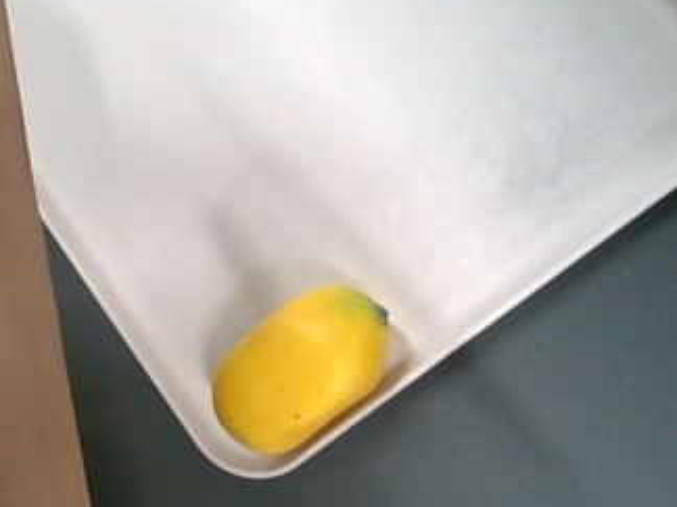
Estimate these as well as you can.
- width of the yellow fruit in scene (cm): 4.9
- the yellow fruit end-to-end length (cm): 8.1
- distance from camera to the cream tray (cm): 33.6
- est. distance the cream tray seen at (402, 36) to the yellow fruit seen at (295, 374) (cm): 15.0
